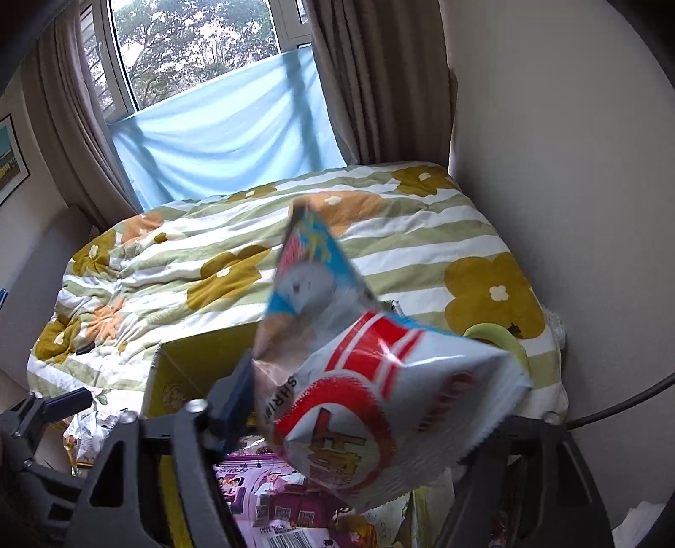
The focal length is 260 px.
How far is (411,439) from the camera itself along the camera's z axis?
6.2 centimetres

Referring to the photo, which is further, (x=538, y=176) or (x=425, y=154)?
(x=425, y=154)

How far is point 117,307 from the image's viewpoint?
0.734m

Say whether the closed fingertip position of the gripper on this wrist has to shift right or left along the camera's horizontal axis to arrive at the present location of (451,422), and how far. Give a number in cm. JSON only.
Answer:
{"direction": "right", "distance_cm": 3.0}

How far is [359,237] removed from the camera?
2.300 feet

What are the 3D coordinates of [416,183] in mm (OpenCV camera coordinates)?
(284, -374, 856)

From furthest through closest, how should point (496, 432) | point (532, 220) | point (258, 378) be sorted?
point (532, 220), point (258, 378), point (496, 432)

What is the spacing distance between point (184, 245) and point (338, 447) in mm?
947

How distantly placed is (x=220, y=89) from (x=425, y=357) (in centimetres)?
137.0

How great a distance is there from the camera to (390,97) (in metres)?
0.875

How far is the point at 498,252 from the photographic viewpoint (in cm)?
58.0

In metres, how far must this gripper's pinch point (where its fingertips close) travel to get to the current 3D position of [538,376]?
0.494

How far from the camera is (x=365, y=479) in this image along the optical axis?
7.1 centimetres

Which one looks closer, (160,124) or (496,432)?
(496,432)

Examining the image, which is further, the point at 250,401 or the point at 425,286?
the point at 425,286

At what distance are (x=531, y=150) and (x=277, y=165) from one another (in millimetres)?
1129

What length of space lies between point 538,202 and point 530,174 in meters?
0.089

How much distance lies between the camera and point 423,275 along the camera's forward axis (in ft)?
1.957

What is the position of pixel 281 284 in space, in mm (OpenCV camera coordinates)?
(-22, -1, 100)

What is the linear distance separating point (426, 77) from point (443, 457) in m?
1.236

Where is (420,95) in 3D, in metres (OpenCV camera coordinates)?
(0.361, -0.828, 0.857)

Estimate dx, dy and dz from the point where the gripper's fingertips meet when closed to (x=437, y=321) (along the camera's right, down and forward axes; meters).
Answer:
(0.210, 0.035, 0.387)

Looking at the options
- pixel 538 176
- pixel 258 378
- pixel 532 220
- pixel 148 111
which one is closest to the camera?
pixel 258 378

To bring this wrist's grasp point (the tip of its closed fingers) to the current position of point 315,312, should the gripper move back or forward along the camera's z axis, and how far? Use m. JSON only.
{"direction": "back", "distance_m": 0.036}

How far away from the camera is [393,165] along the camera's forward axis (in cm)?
99.3

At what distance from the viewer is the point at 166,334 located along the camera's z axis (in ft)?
2.022

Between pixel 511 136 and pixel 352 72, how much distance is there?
0.637 metres
